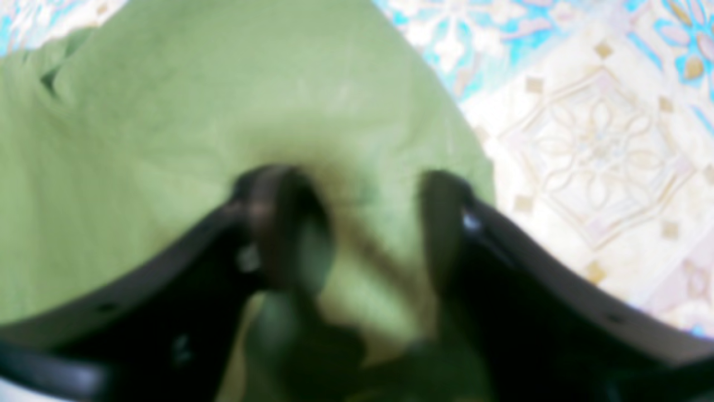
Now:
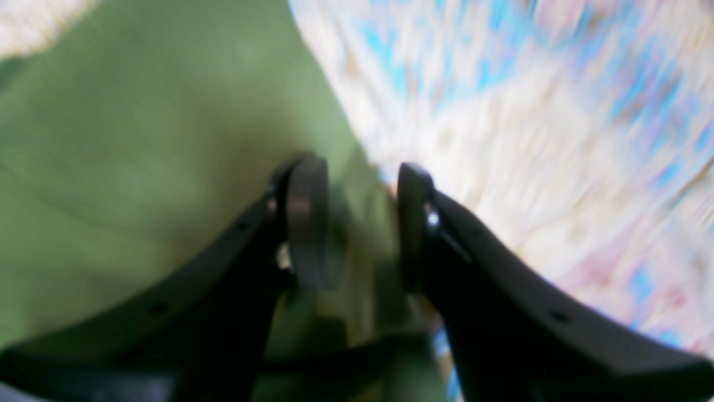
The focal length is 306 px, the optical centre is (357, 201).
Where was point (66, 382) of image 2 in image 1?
on the gripper
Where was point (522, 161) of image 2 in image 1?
[588, 138]
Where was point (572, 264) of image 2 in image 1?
[681, 262]
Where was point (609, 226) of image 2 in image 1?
out of view
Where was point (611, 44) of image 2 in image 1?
out of view
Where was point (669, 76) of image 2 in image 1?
out of view
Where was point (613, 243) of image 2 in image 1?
out of view
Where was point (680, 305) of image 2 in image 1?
out of view
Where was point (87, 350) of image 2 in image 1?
on the gripper
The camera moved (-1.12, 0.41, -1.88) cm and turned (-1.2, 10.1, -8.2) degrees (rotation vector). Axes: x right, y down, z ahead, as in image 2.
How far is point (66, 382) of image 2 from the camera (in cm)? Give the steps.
Same point in image 1: it moves with the camera, so can't triangulate
Estimated depth ≈ 4.0 cm
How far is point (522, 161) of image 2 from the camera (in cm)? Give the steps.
Same point in image 1: (588, 138)
Lens distortion: small
Without the rotation = (588, 138) rotated by (1.2, -10.1, 8.2) degrees = (519, 165)
Disparity in y = 165 − 161 = 4 px, too small to triangulate
Estimated depth ≈ 15.6 cm
